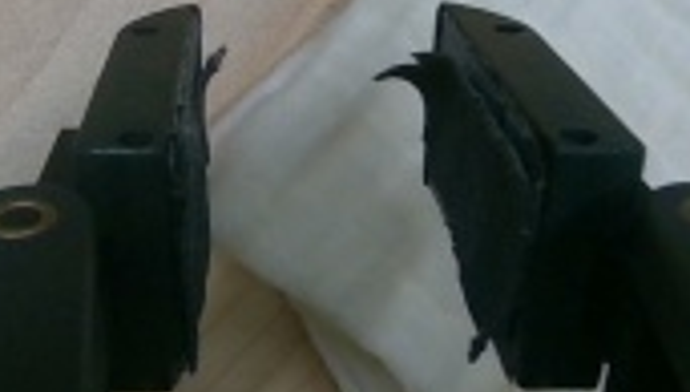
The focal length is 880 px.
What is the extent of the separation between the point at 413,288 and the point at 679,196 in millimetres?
53

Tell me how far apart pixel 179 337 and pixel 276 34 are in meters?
0.065

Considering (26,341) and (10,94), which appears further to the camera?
(10,94)

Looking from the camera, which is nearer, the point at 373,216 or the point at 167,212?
the point at 167,212

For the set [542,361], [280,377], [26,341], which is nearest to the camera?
[26,341]

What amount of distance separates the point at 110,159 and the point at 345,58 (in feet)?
0.207

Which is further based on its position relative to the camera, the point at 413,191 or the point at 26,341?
the point at 413,191

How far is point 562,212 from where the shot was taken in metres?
0.078

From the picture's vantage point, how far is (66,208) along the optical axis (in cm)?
7.4

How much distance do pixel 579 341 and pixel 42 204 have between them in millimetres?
49

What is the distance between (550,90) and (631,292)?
20 millimetres

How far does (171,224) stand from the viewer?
0.077m

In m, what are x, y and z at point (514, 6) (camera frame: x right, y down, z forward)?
(0.024, -0.028, 0.128)

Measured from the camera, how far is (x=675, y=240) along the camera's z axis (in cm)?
7.3

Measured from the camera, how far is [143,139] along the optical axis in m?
0.077

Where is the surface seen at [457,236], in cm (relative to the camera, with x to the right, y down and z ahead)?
(1.2, 0.4, 9.7)

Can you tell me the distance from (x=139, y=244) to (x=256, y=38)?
0.062 metres

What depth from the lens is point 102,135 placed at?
0.252 feet

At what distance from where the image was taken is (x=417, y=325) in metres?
0.126

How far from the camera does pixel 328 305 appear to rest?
124mm

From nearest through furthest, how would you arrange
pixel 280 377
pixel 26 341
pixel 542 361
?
pixel 26 341, pixel 542 361, pixel 280 377

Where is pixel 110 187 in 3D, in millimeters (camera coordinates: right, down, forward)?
(-21, -1, 76)

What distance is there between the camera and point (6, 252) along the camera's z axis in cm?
6.8
